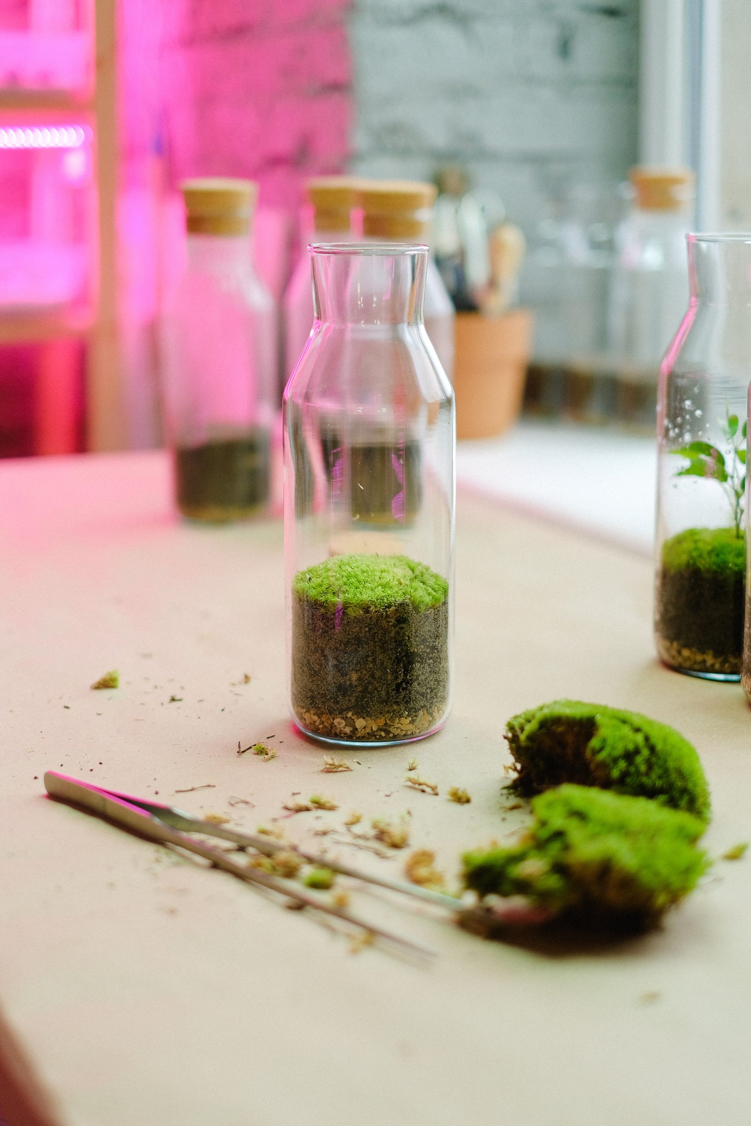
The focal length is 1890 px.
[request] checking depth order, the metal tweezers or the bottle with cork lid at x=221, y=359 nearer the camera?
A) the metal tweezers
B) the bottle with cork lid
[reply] A) the metal tweezers
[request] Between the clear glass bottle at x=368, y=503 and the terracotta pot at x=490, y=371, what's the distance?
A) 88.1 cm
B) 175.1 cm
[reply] A) 88.1 cm
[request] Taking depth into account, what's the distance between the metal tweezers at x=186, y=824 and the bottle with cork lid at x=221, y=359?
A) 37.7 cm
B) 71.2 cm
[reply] B) 71.2 cm
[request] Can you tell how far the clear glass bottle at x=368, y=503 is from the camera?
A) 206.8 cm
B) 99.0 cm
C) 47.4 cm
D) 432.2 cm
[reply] B) 99.0 cm
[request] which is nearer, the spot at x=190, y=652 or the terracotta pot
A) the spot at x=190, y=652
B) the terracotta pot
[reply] A) the spot at x=190, y=652
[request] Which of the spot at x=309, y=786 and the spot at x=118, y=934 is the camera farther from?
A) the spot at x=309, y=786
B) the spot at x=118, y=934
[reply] A) the spot at x=309, y=786
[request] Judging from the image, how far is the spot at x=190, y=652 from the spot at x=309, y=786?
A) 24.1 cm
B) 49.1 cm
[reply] A) 24.1 cm
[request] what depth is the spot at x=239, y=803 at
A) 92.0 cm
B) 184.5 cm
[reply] A) 92.0 cm
